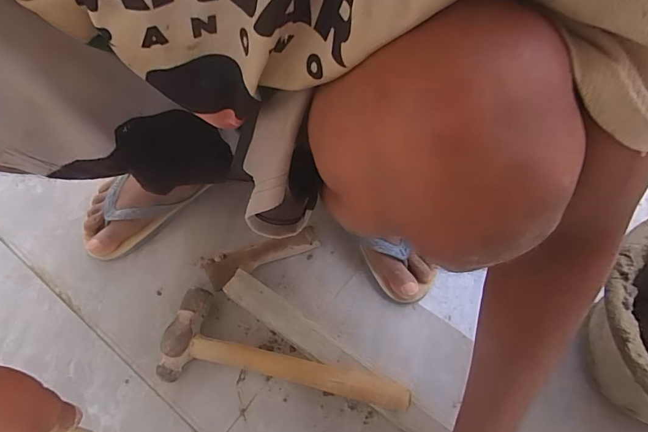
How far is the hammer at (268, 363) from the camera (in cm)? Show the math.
Edges: (159, 361), (410, 394)
Actual size parallel to the image plane ≈ 30.9 cm
Size in pixels = sqrt((410 - 159)^2 + (394 - 361)^2) = 253 px
Focal length ≈ 410 px
Distance from the camera = focal length * actual size / size in pixels = 410 * 30.9 / 253 = 50.1 cm
